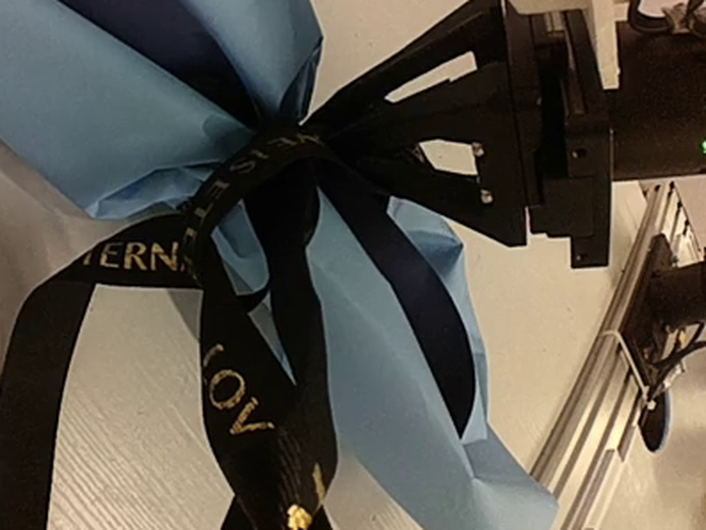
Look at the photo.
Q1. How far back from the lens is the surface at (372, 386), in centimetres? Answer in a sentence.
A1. Seen from the camera, the surface at (372, 386) lies at a depth of 21.9 cm.

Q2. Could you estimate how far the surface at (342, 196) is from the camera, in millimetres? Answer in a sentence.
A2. The camera is separated from the surface at (342, 196) by 220 mm.

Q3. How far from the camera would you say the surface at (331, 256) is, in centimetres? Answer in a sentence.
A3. Seen from the camera, the surface at (331, 256) lies at a depth of 20.9 cm.

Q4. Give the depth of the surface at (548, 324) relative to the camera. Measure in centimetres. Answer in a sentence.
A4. The z-distance from the camera to the surface at (548, 324) is 46.3 cm.

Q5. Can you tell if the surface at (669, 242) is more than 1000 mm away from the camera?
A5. Nope

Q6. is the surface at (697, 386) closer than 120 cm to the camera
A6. Yep

